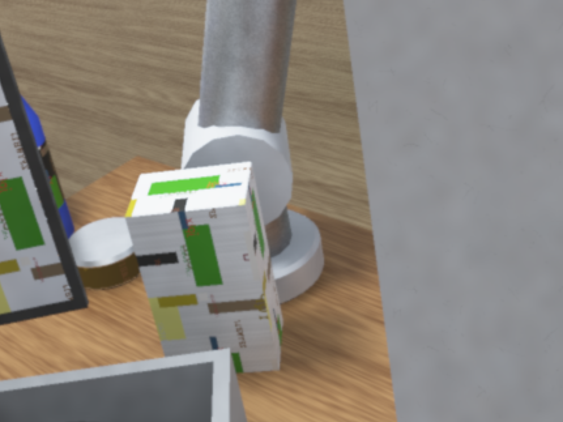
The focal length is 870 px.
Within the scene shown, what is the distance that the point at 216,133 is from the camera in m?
0.71

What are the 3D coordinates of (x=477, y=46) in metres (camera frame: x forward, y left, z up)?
(0.282, -0.063, 0.053)

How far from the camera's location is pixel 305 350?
73.5 cm

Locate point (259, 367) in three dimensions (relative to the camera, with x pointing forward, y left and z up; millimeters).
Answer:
(718, 18, -127)

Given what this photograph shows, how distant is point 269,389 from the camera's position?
2.301 ft

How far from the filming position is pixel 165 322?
69.7 centimetres

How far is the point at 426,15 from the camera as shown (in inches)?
11.33

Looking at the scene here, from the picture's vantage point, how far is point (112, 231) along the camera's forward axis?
0.88 m

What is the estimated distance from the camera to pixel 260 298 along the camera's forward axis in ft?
2.23

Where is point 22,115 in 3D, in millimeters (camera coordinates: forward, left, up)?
(596, 180, 66)

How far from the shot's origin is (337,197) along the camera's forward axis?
262.8cm

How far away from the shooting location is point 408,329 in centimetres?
37.4
